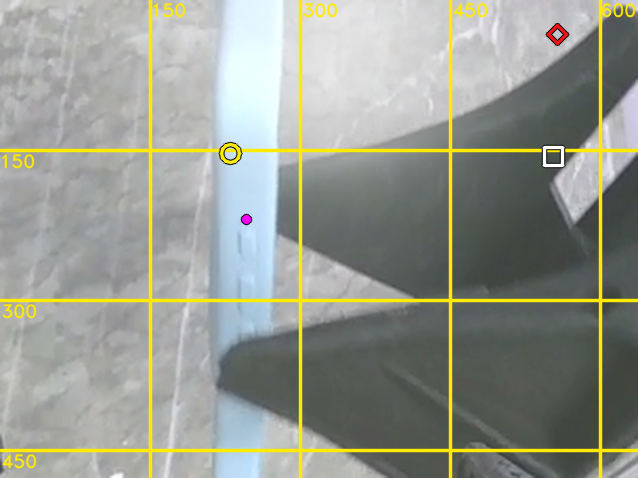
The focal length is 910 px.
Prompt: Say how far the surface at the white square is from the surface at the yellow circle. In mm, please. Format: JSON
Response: {"answer_mm": 124}

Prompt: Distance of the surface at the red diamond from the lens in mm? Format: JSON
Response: {"answer_mm": 658}

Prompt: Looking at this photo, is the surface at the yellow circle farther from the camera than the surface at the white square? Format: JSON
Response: {"answer": false}

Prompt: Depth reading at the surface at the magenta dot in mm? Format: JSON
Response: {"answer_mm": 171}

